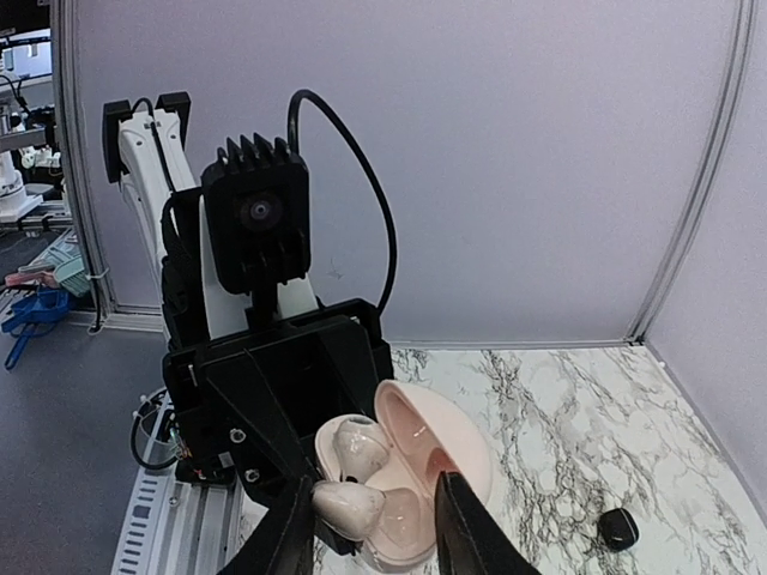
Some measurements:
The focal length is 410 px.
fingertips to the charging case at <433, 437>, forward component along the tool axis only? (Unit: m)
0.011 m from the fingertips.
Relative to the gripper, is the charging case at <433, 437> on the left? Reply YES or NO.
NO.
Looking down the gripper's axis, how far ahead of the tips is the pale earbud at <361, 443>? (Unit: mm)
13 mm or so.
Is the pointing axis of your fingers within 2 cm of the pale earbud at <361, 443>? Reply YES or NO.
YES.
